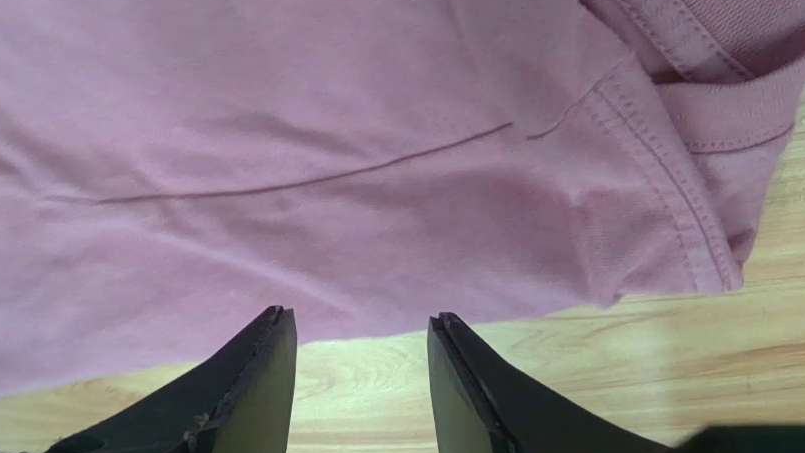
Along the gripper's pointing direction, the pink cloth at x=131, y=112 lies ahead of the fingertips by 8.1 centimeters.
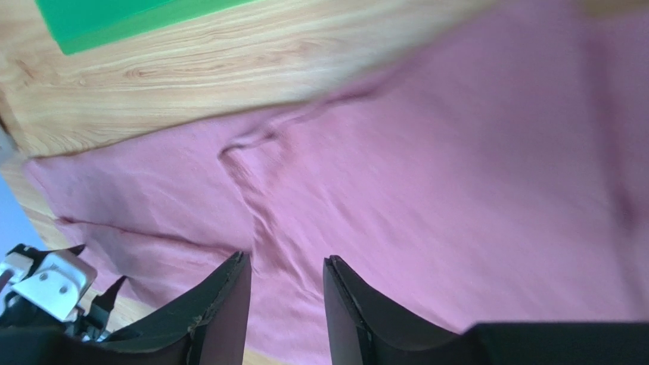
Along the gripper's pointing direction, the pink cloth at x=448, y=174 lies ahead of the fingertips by 4.8 centimeters.
